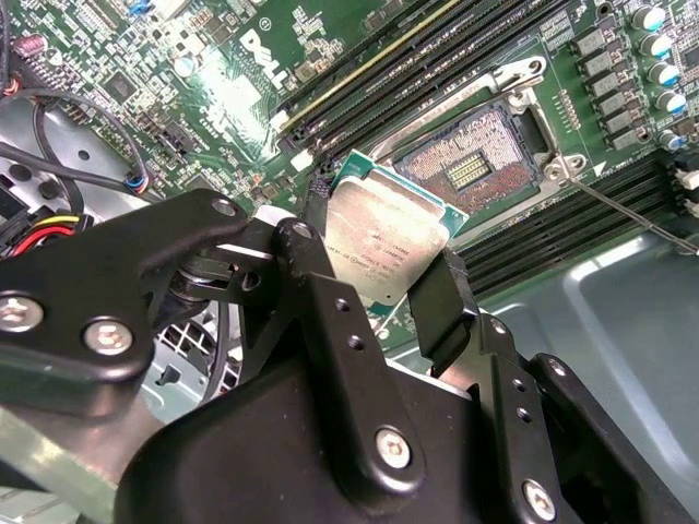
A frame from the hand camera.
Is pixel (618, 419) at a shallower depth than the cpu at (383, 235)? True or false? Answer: false
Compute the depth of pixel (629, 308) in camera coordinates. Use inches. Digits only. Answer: 8.7
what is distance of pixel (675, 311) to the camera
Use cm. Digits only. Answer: 20.6
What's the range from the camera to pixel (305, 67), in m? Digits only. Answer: 0.195
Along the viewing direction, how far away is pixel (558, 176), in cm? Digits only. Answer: 21.7
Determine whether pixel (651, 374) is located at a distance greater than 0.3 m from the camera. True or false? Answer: false
